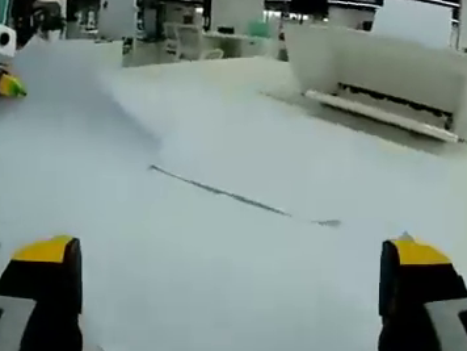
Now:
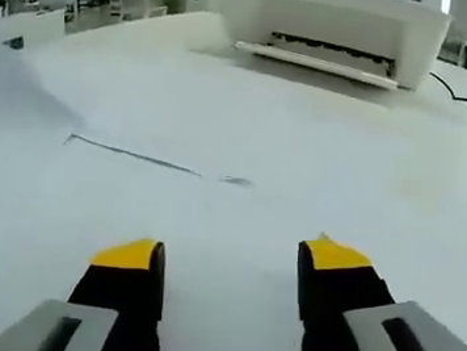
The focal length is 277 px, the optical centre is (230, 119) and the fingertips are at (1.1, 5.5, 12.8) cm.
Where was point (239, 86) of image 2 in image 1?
[311, 133]
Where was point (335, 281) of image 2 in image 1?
[418, 276]
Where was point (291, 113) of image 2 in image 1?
[361, 161]
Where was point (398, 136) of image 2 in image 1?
[456, 185]
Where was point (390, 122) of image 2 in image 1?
[448, 172]
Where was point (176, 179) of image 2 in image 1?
[262, 217]
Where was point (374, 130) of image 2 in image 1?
[435, 179]
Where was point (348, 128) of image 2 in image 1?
[412, 176]
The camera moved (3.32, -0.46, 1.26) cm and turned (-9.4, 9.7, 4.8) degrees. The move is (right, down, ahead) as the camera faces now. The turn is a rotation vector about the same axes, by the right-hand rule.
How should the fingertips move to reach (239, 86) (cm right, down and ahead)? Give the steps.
In image 1: (311, 133)
Lens distortion: too large to triangulate
Depth by eye: about 35.9 cm
Right of the camera = (x - centre x) * depth / focal length = (239 - 230) * 35.9 / 277 = 1.2 cm
Down from the camera = (y - centre y) * depth / focal length = (86 - 119) * 35.9 / 277 = -4.3 cm
From the fingertips = (right, down, depth) - fingertips = (1.2, -4.3, 35.9) - (1.1, 5.5, 12.8) = (0.1, -9.8, 23.1) cm
Would the fingertips close on that exact spot? no
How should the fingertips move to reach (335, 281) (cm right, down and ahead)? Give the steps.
In image 1: (418, 276)
Lens distortion: too large to triangulate
Depth by eye: about 7.5 cm
Right of the camera: about 3.4 cm
Down from the camera: about 5.3 cm
From the fingertips = (right, down, depth) - fingertips = (3.4, 5.3, 7.5) - (1.1, 5.5, 12.8) = (2.3, -0.2, -5.3) cm
Would the fingertips close on that exact spot? no
